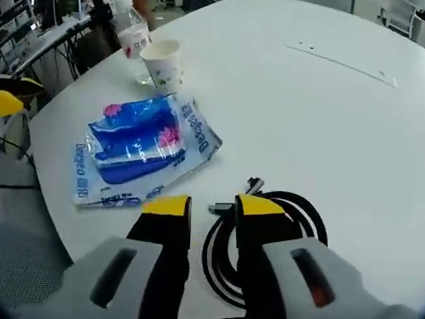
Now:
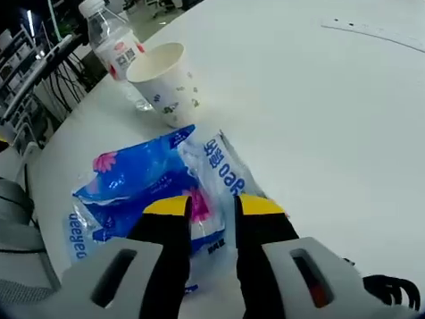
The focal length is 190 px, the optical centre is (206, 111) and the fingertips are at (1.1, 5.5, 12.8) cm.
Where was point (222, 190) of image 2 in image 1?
[188, 129]
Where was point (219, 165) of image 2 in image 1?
[188, 116]
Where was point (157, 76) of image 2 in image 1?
[161, 59]
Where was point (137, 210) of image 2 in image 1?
[133, 136]
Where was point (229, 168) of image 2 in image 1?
[194, 117]
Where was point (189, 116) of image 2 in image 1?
[176, 88]
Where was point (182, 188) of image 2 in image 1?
[165, 125]
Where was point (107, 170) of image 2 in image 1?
[113, 114]
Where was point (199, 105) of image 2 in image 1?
[182, 84]
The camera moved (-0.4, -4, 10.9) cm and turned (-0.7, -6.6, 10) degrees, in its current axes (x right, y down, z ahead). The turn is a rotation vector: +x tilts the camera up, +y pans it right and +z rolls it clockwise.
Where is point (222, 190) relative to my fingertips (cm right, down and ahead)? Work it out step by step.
Same point in image 1: (188, 129)
Lens distortion: too large to triangulate
Depth ≈ 13.7 cm
Right of the camera ≈ 1.2 cm
Down from the camera ≈ 6.1 cm
From the fingertips = (right, down, depth) - fingertips = (1.2, 6.1, 13.7) - (1.1, 5.5, 12.8) = (0.1, 0.6, 0.9) cm
Between the fingers? maybe
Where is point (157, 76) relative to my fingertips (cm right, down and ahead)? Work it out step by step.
Same point in image 1: (161, 59)
Lens distortion: too large to triangulate
Depth ≈ 16.0 cm
Right of the camera ≈ -4.3 cm
Down from the camera ≈ -3.1 cm
From the fingertips = (right, down, depth) - fingertips = (-4.3, -3.1, 16.0) - (1.1, 5.5, 12.8) = (-5.4, -8.6, 3.2) cm
Between the fingers? no
